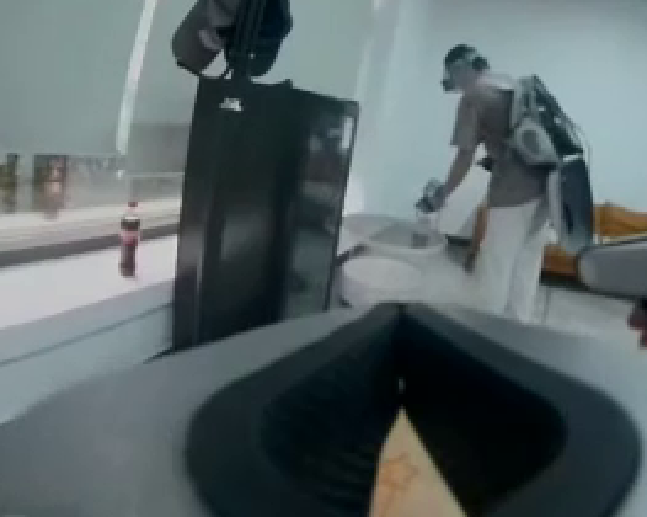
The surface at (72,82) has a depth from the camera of 87.5 cm.
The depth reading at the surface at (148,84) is 108.3 cm.
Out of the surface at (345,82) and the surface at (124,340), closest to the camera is the surface at (124,340).
